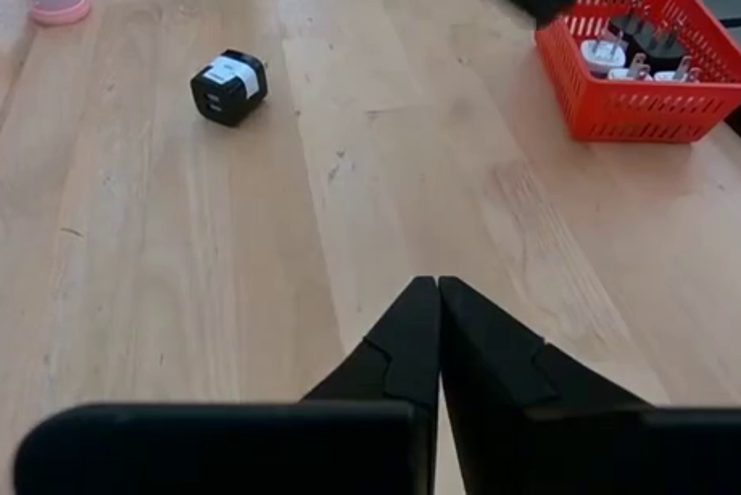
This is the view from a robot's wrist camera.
How much distance separates the camera from the black cube adapter located at column 229, row 83? (Unit: centimetres) Close to 32.4 cm.
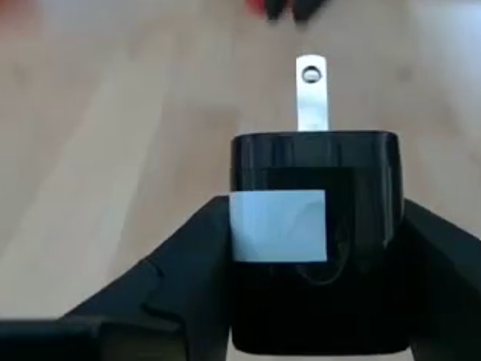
How much distance separates the camera from the white label located at column 278, row 217? (Unit: centimetres) Close to 8.5 cm.
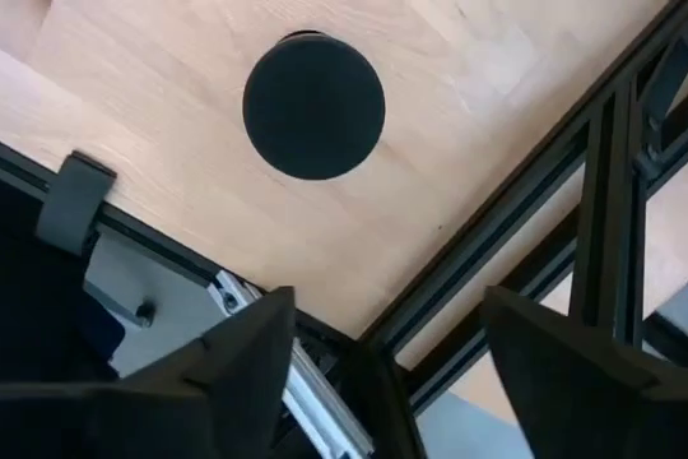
How much distance separates the camera from the black disc? (Unit: centimetres) Close to 13.6 cm.
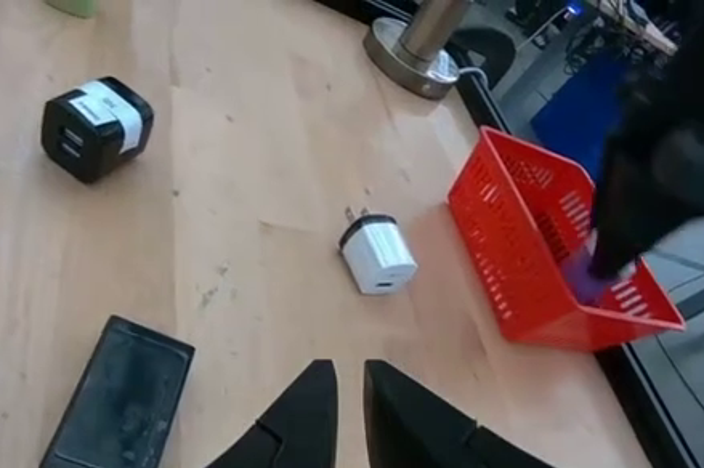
How much distance separates the camera from the white plug? (Unit: centimetres) Close to 27.5 cm.
